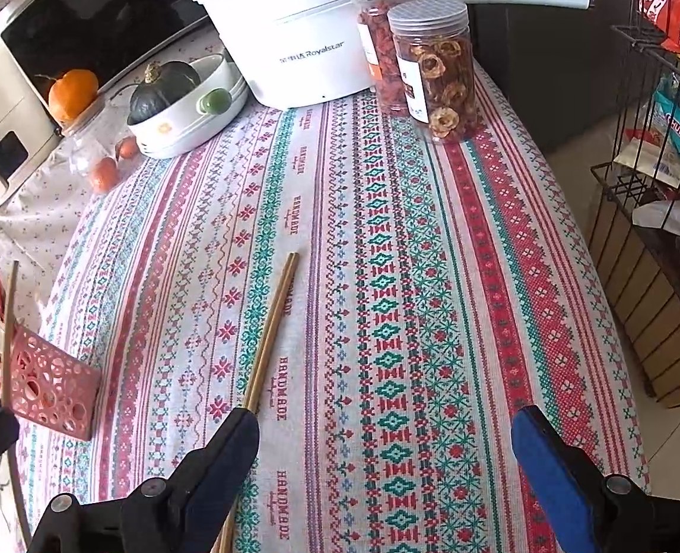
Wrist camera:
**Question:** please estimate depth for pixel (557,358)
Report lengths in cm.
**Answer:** That's 16.2cm.

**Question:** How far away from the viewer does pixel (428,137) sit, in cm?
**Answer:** Pixel (428,137) sits about 29.5cm away.

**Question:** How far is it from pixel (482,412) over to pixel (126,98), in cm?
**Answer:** Just about 58.6cm.

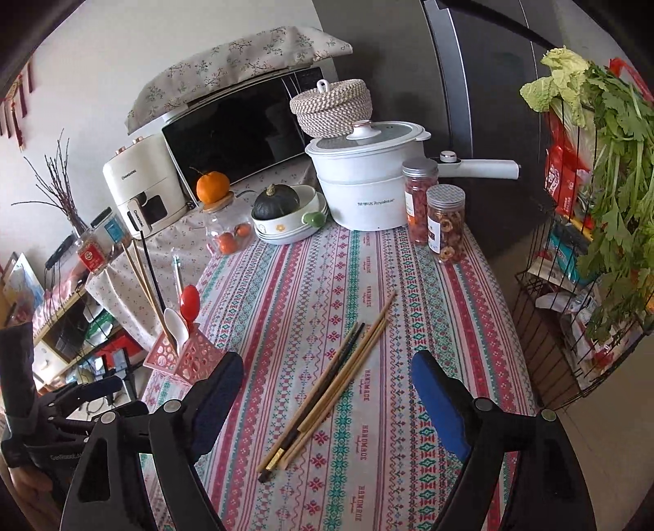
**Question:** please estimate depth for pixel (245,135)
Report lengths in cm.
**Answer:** That's 53.7cm.

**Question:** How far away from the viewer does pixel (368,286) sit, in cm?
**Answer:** Pixel (368,286) sits about 39.1cm away.

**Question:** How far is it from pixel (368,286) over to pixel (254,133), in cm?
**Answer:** Just about 49.6cm.

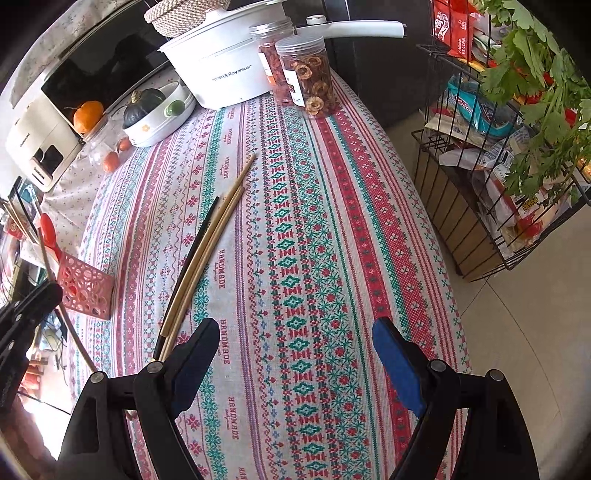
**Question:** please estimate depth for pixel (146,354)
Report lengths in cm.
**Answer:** That's 19.8cm.

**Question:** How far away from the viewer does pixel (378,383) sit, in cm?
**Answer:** Pixel (378,383) sits about 14.0cm away.

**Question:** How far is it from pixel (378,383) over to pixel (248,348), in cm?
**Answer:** Just about 10.8cm.

